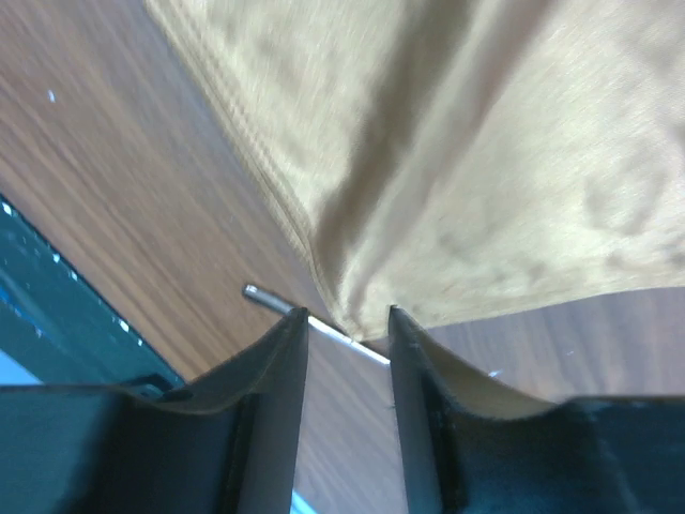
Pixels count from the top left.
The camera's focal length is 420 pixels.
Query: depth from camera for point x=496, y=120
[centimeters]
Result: 15.8 cm
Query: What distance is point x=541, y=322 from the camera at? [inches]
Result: 8.4 in
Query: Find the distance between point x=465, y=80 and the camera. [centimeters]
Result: 15.1 cm
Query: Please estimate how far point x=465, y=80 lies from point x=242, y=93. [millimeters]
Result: 85 mm
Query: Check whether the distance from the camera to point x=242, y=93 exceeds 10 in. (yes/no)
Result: No
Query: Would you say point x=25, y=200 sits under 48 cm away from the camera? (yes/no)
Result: Yes
